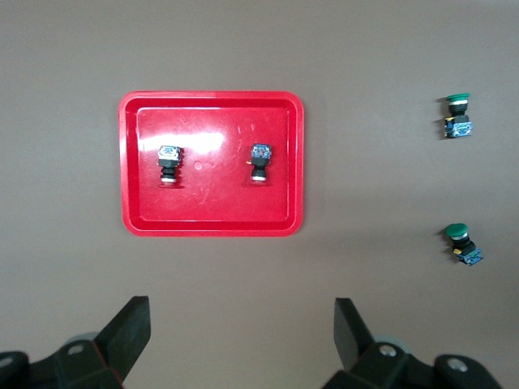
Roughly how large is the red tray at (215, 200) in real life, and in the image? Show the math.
Real size ≈ 33.3 cm
Opposite edges: (120, 164), (302, 164)
Size in pixels = 302 − 120 = 182 px
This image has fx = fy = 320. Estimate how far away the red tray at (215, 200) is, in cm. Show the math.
Distance = focal length × real size ÷ size in pixels = 320 × 33.3 ÷ 182 = 58.5 cm
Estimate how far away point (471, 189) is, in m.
0.617
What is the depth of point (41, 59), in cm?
57.2
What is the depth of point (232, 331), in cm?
63.7
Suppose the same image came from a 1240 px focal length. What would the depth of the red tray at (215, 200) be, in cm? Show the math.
Distance = focal length × real size ÷ size in pixels = 1240 × 33.3 ÷ 182 = 226.9 cm
